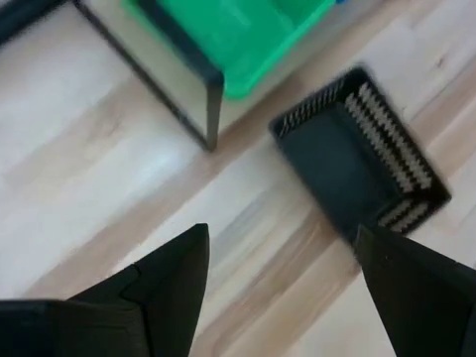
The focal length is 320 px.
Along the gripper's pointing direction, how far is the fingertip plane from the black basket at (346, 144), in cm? About 24.7 cm, forward only.
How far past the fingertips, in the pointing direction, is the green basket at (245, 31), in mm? The green basket at (245, 31): 211 mm.
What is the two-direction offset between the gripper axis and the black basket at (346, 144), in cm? Go 9.0 cm right and 2.5 cm down.
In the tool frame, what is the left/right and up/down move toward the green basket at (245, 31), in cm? It's 1.8 cm left and 8.4 cm up.
